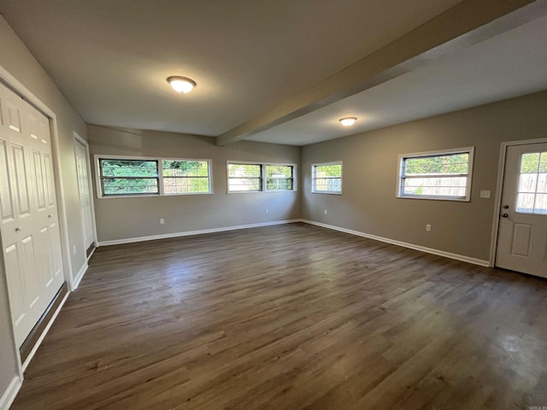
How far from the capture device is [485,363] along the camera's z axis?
178cm

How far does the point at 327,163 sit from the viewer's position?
6.65 m

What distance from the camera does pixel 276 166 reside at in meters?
7.29

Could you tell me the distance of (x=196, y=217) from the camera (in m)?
6.05

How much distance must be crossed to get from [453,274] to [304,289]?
2.30 meters

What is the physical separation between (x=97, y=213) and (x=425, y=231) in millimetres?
6719

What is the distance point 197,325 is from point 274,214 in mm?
5193

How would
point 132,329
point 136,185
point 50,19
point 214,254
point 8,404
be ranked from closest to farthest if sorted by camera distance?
point 8,404
point 50,19
point 132,329
point 214,254
point 136,185

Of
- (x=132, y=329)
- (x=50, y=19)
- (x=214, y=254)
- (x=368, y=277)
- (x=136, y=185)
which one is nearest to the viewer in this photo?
(x=50, y=19)

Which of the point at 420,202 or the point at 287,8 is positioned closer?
the point at 287,8

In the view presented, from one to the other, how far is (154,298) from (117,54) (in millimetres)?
2599

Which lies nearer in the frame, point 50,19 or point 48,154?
point 50,19

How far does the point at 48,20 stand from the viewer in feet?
5.61

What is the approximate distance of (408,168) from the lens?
4832 millimetres

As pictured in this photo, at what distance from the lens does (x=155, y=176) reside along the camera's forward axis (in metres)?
5.54

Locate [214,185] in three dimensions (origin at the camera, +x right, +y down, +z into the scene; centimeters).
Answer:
(-157, -52, 622)

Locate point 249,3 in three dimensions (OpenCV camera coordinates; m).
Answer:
(-0.16, -1.35, 1.55)

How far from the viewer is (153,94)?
10.3ft

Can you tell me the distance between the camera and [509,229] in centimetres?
350

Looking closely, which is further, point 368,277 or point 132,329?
point 368,277

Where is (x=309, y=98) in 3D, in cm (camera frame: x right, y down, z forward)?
(46, -134, 291)

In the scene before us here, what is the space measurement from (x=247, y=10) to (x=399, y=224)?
4740mm

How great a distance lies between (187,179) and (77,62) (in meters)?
3.70
